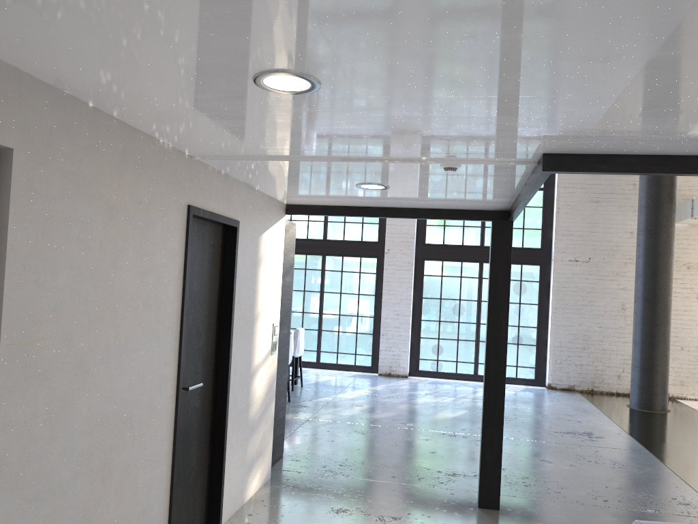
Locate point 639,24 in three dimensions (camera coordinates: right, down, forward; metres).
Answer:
(0.69, -0.59, 1.44)

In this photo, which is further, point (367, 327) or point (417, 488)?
point (367, 327)

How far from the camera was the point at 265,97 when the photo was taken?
2.17 m

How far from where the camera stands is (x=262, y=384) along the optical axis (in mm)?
4700

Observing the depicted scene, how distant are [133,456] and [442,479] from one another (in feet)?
10.3

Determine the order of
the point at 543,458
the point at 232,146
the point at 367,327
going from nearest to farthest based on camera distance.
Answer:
the point at 232,146 → the point at 543,458 → the point at 367,327

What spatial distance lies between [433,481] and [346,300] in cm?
672

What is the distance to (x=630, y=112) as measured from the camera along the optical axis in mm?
2108

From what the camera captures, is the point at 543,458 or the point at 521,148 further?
the point at 543,458

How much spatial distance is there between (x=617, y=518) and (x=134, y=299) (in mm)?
3881

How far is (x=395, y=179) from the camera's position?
3.66 metres

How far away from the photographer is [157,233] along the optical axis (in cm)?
297

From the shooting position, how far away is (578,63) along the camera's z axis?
1.69 m

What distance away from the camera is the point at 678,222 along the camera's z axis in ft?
33.7

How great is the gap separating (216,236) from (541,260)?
8.44m

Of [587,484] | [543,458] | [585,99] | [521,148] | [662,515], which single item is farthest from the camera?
[543,458]

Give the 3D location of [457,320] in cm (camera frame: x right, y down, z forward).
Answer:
(204, 92, 1134)

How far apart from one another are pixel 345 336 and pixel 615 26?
1044cm

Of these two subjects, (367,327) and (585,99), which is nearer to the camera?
(585,99)

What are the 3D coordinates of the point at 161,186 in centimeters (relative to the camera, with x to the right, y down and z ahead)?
(-92, -42, 298)

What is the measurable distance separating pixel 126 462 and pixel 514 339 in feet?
30.5

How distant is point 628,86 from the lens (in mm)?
1855

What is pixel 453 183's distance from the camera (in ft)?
12.1
